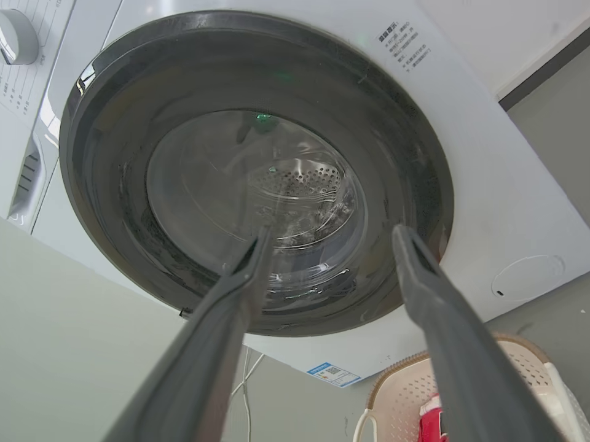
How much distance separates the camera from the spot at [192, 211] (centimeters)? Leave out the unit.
49.7
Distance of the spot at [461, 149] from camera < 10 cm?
No
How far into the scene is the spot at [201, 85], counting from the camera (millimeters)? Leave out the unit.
321
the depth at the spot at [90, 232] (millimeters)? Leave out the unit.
461
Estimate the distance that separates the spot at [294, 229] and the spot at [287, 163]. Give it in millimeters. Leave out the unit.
122
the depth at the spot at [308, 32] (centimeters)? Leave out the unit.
26.5
